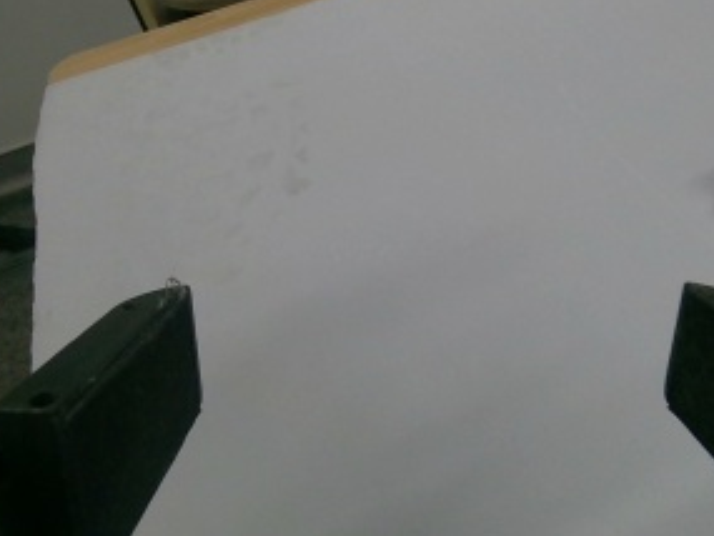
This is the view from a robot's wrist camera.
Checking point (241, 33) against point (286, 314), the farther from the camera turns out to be point (241, 33).
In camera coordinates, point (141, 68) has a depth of 0.352 m.
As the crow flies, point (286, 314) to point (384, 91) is 0.149 m.
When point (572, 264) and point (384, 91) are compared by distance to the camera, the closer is point (572, 264).
